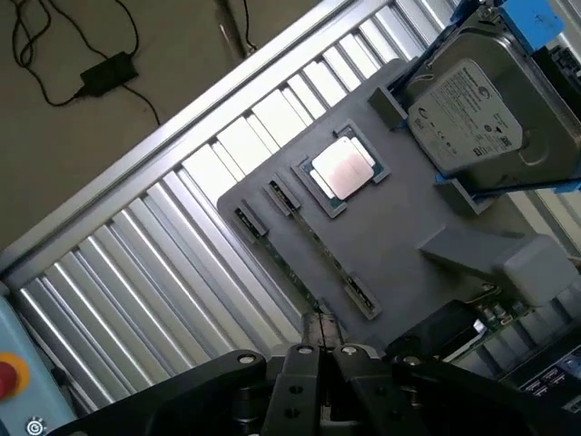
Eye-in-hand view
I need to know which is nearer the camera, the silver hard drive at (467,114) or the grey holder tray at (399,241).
The silver hard drive, it seems.

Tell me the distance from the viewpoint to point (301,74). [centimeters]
31.9 centimeters, roughly.

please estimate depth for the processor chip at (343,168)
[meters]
Looks like 0.297 meters.

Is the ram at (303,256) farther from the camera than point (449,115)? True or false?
True

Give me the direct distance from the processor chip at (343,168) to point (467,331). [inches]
Roughly 6.0 inches.

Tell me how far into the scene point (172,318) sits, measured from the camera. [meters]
Close to 0.327 meters.

